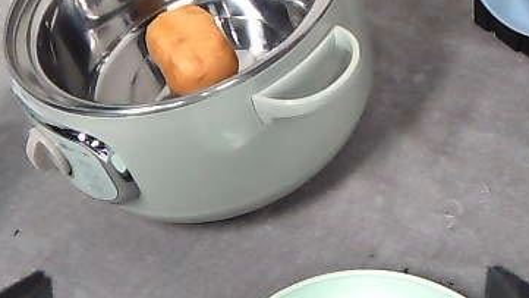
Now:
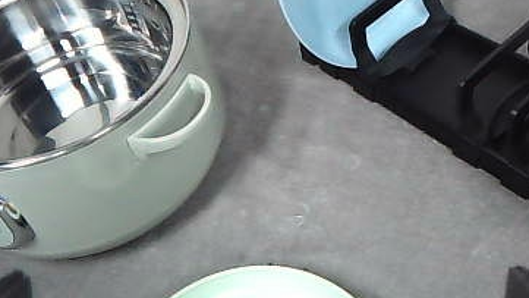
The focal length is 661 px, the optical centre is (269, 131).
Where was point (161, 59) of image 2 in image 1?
[305, 6]
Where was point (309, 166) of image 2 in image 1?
[469, 156]
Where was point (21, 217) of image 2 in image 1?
[126, 172]
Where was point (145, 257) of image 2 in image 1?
[259, 235]
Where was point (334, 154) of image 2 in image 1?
[503, 145]
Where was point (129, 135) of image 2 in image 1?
[255, 93]
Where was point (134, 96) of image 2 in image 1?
[267, 46]
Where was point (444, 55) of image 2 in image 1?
out of view
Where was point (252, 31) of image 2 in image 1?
out of view
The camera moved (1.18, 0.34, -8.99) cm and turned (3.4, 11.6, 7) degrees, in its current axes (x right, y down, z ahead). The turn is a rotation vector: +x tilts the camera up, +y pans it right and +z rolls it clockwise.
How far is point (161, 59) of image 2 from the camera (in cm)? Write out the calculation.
Same point in image 1: (305, 6)
Lens distortion: small
With the camera's turn undone = (305, 6) rotated by (-3.4, -11.6, -7) degrees = (158, 50)
Disparity in y = 50 - 59 = -9 px, too small to triangulate
Depth by eye ≈ 57.9 cm
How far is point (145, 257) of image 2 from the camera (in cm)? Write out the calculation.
Same point in image 1: (259, 235)
Lens distortion: small
With the camera's turn undone = (259, 235) rotated by (-3.4, -11.6, -7) degrees = (138, 287)
Disparity in y = 287 - 257 = 30 px
Pixels from centre = 287 - 131 = 156 px
Depth = (focal length * move down - pixels from centre * move ahead) / disparity = (661 * 0.34 - 156 * (-8.99)) / 30 = (224.74 - (-1402.44)) / 30 = 1627.18 / 30 = 54.2 cm
